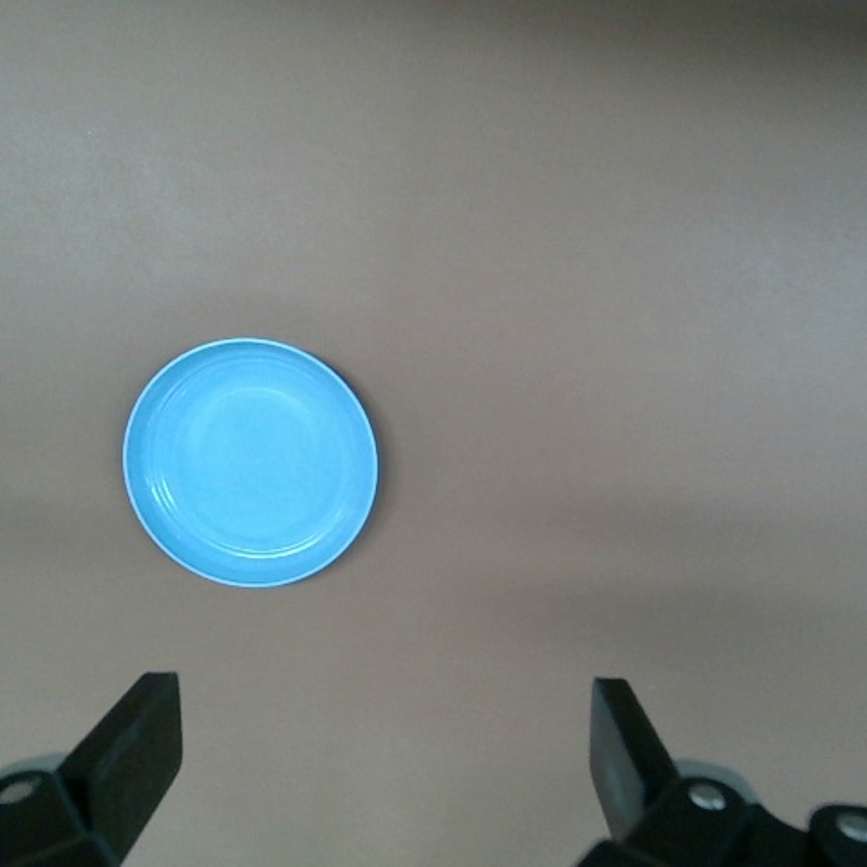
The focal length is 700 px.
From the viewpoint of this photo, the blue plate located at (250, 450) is 56.0 cm away.
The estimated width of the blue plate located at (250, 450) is 19.8 cm.
